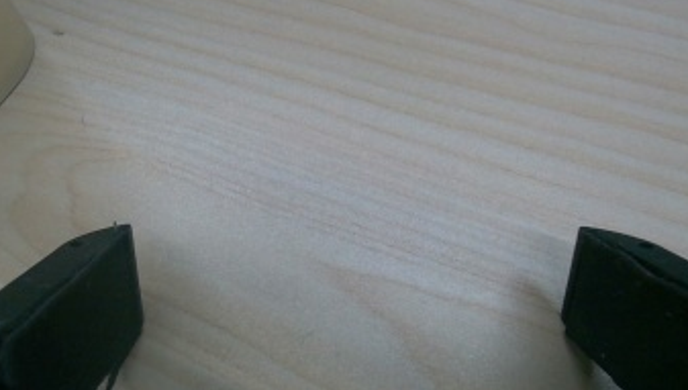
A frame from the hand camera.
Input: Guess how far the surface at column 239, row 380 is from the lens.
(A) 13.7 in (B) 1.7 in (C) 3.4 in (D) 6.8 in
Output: C
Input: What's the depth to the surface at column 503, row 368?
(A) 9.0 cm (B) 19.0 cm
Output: A
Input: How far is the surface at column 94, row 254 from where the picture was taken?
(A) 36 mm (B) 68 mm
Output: B
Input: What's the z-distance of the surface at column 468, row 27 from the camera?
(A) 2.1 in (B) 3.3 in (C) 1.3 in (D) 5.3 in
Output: D
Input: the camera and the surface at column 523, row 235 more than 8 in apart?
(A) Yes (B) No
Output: B
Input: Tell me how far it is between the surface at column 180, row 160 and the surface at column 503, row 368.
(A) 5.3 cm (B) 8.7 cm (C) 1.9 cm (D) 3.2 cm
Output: B
